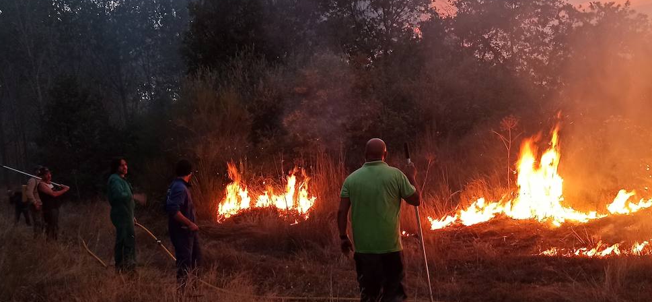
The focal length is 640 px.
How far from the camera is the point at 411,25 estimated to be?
2964cm

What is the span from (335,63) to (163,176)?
5.94 meters

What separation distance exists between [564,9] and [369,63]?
12.3 m

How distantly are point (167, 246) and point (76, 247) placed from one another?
8.52 feet

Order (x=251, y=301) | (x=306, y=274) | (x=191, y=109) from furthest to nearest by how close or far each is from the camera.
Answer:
(x=191, y=109) → (x=306, y=274) → (x=251, y=301)

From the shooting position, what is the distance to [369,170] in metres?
5.34

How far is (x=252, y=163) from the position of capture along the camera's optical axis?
1716cm

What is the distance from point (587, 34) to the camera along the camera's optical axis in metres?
20.9

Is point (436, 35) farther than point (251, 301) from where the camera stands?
Yes

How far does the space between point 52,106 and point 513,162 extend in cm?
2027

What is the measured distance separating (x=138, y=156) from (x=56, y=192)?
1431 centimetres

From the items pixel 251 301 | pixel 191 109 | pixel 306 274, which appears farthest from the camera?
pixel 191 109

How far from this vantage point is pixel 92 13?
46791 millimetres

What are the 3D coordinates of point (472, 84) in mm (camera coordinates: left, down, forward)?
(-4352, -1963, 19038)

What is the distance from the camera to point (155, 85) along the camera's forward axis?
49.4 m

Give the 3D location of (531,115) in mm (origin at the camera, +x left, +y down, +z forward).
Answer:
(-5422, -930, 16922)

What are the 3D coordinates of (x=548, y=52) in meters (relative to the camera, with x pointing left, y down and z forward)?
(-9.14, -4.05, 26.45)

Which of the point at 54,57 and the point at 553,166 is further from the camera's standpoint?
the point at 54,57

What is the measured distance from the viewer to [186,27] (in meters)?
43.7

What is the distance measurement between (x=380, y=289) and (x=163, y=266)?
6199mm

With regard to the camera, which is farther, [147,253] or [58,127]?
[58,127]

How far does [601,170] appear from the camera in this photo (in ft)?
39.6

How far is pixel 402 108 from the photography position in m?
18.8
